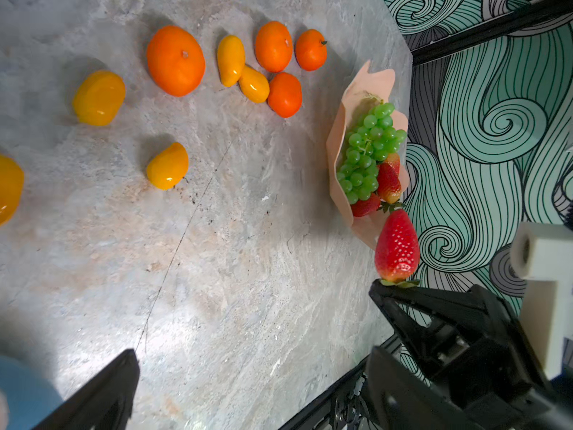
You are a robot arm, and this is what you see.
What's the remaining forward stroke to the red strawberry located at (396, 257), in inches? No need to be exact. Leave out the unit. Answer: 4
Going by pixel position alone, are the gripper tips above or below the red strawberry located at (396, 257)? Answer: Below.
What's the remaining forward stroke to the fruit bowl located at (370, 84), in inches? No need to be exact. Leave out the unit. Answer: 13
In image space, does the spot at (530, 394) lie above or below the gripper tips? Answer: Below.
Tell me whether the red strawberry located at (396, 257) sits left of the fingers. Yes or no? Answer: No.
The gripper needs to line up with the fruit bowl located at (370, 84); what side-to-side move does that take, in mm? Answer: right 173
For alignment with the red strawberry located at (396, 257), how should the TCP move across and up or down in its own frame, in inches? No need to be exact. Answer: right 4 / down 1
